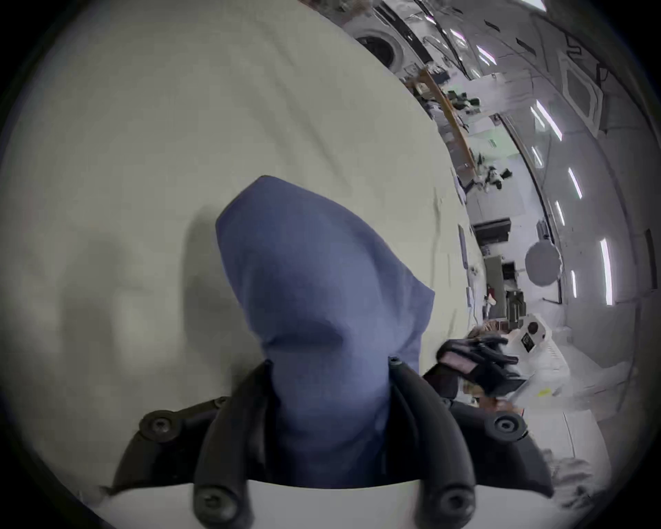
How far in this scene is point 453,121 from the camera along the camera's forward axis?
1.241 metres

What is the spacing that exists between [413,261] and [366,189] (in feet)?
0.483

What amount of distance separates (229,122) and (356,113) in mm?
221

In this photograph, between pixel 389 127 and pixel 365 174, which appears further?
pixel 389 127

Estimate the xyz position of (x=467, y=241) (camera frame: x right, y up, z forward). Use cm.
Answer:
(63.2, 11.0, 76.7)

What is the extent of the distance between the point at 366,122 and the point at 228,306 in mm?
329

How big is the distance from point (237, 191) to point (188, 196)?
0.110 ft

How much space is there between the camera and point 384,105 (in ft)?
1.179

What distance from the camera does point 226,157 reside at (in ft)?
0.364

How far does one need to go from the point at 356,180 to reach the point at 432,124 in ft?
3.923

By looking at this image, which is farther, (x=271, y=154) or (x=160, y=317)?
(x=271, y=154)

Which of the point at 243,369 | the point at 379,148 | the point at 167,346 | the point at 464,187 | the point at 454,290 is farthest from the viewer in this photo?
the point at 464,187

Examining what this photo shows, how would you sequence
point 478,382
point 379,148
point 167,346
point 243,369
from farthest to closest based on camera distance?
point 379,148, point 478,382, point 243,369, point 167,346

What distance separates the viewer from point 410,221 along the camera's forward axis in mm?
317

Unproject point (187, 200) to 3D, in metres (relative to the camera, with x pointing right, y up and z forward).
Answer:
(-0.086, 0.038, 0.093)

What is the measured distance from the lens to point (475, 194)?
11.924 feet

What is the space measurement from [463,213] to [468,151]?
1.474 metres

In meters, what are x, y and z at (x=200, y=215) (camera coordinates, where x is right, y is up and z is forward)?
(-0.079, 0.030, 0.099)

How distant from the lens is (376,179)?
0.252 m

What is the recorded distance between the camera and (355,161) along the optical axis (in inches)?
8.76

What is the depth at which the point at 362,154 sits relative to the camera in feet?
0.778

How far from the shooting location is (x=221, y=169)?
0.109 m
